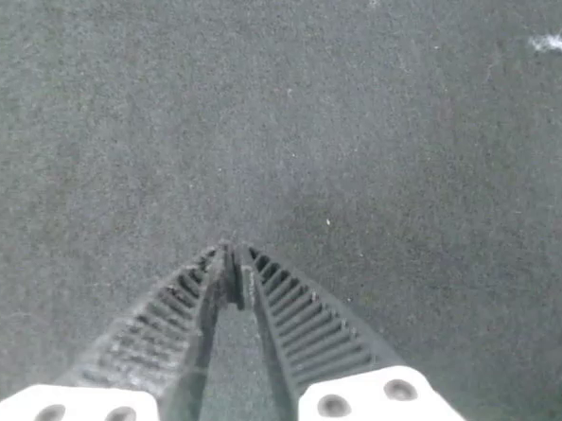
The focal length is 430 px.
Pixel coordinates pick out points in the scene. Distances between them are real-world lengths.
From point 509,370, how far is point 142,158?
0.15 metres

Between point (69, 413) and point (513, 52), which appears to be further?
point (513, 52)

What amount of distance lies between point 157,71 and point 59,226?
0.216ft

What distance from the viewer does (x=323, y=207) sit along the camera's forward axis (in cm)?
15.5

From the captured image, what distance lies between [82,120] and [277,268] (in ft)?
0.30

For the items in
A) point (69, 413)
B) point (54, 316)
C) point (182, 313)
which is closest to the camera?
point (69, 413)

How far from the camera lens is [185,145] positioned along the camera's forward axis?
154 mm

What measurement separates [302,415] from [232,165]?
98 millimetres

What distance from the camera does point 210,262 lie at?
0.12 metres

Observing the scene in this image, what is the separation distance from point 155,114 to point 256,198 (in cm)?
4.8

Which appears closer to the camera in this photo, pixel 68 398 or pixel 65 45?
pixel 68 398

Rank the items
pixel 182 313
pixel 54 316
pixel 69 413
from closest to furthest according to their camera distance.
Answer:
pixel 69 413
pixel 182 313
pixel 54 316

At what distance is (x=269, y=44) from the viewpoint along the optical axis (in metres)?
0.16

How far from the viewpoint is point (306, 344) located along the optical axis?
9.0cm

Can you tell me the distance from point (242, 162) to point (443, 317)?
0.09 m

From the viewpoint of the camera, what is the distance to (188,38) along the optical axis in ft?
0.52

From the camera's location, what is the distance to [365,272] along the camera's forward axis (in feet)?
0.51

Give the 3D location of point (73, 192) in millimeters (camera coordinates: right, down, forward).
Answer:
(-74, -6, 151)

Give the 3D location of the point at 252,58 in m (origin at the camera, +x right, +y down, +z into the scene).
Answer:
(-0.011, -0.057, 0.158)

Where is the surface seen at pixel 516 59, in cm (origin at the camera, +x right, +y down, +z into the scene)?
(8.8, -5.7, 16.3)

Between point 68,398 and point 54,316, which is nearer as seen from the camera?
point 68,398

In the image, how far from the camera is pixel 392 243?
156 mm

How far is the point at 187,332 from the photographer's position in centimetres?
9.2
